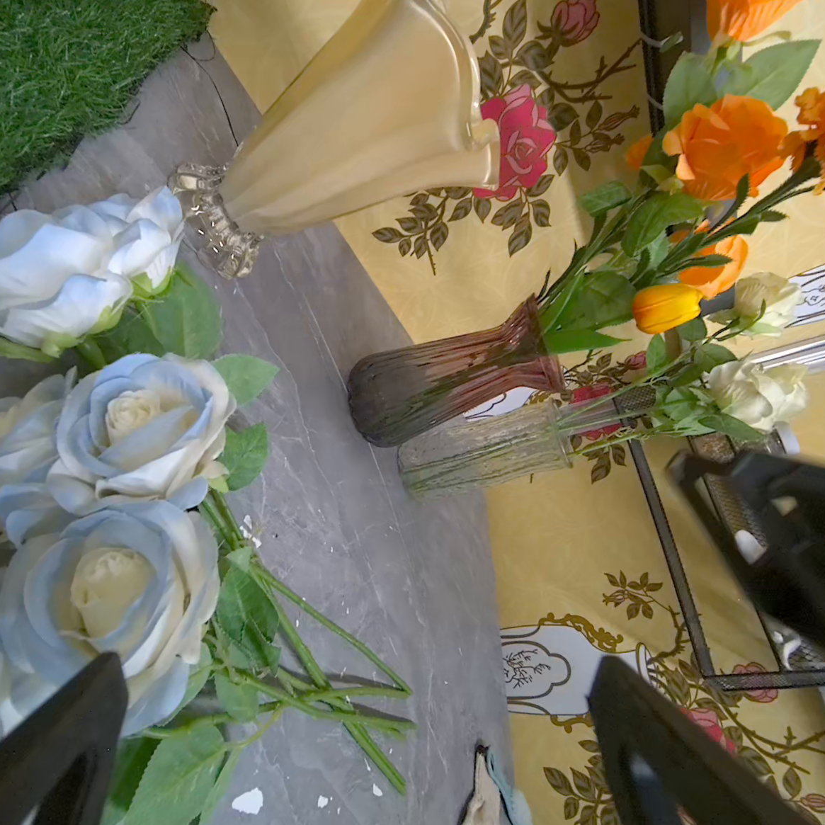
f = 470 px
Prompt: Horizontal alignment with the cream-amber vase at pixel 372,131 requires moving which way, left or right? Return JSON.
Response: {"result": "right"}

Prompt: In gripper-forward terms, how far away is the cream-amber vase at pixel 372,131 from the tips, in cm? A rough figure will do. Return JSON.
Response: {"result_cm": 27}

